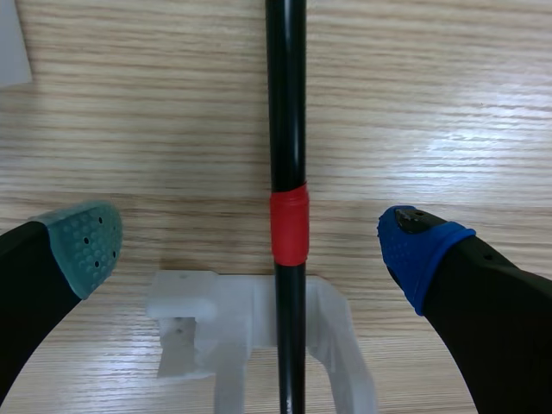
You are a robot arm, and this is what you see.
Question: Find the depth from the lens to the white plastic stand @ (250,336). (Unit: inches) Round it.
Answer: 6 inches from the camera.

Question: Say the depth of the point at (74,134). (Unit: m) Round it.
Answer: Roughly 0.12 metres from the viewpoint.

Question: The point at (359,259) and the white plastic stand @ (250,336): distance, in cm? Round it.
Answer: Straight line: 6 centimetres.

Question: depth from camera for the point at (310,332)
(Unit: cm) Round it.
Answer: Estimated at 15 centimetres.

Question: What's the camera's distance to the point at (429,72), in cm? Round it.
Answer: Its depth is about 12 centimetres.

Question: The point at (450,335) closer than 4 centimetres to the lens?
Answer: no

